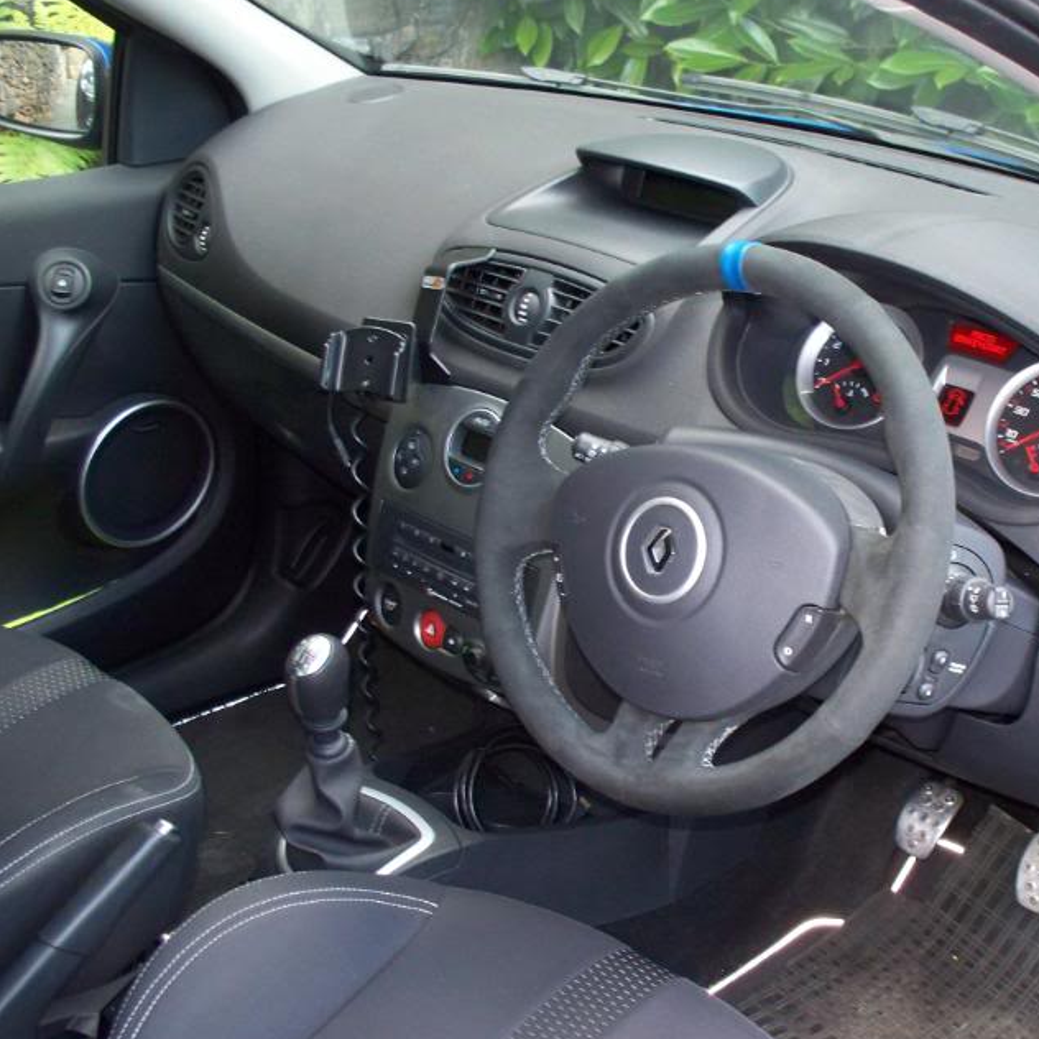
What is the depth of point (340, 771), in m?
1.362
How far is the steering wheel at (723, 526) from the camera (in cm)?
113.1
